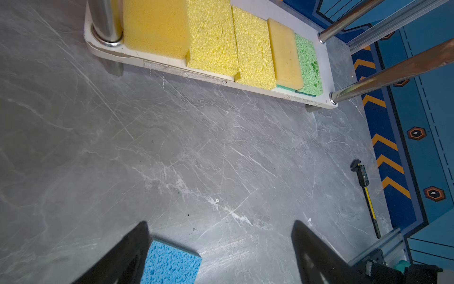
* **pre-approach TCP alignment for the green sponge at column 312, row 89:** Right 19 centimetres, up 3 centimetres.
* **the blue sponge at column 172, row 265 lateral side vs the fingertips:** Left.
* **gripper line to the blue sponge at column 172, row 265, vertical (wrist cam):** Down 14 centimetres.
